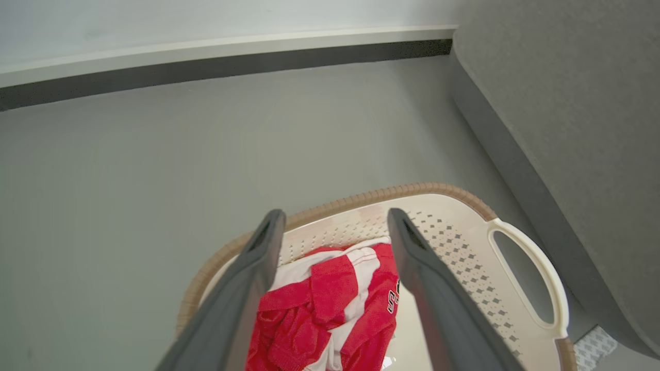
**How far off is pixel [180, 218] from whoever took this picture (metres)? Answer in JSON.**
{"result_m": 0.342}

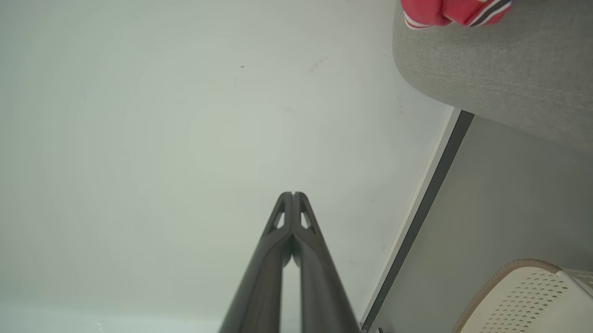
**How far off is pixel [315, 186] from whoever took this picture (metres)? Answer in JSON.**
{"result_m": 0.655}

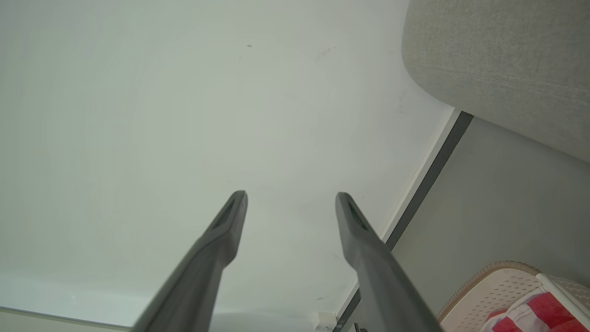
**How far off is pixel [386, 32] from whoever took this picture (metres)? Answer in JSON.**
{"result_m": 0.476}

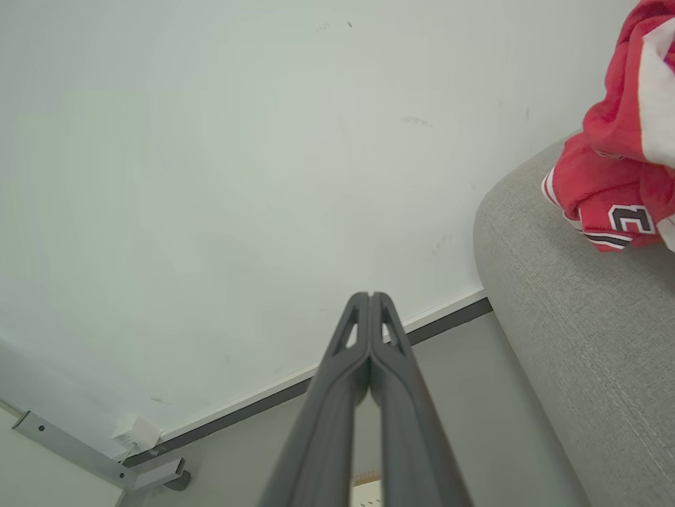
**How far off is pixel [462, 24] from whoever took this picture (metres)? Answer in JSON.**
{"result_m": 0.487}

